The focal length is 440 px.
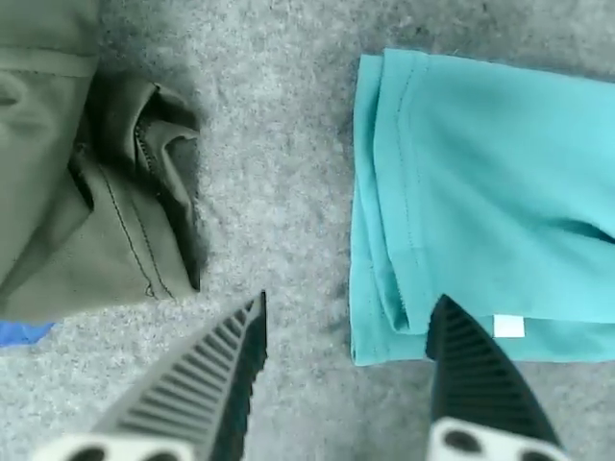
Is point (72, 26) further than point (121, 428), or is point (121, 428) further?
point (72, 26)

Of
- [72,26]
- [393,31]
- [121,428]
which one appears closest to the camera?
[121,428]

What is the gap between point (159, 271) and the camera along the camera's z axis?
17.8cm

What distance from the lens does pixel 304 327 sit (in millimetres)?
215

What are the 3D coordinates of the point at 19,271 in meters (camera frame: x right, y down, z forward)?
(-0.104, 0.016, 0.163)

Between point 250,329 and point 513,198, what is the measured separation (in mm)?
140

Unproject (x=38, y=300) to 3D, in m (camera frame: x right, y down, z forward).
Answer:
(-0.104, 0.028, 0.175)

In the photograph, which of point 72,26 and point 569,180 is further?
point 569,180

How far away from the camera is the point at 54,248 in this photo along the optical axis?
0.166 metres

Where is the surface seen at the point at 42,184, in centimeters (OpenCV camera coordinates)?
(-8.1, -1.4, 13.9)

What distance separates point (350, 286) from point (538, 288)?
0.086 m

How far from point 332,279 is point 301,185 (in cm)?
4.8

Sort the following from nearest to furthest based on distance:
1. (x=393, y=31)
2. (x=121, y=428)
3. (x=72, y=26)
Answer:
(x=121, y=428), (x=72, y=26), (x=393, y=31)

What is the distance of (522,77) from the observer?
18.4 centimetres

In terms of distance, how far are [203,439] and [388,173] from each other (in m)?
0.138

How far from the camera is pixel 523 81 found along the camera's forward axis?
0.184m

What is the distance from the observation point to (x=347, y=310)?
213 mm

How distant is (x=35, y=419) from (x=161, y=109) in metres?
0.168

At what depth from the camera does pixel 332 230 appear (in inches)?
7.76

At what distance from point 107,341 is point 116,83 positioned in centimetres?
11.8

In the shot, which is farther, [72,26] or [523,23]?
[523,23]

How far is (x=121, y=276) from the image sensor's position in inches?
6.94

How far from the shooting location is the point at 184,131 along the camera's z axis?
175 millimetres
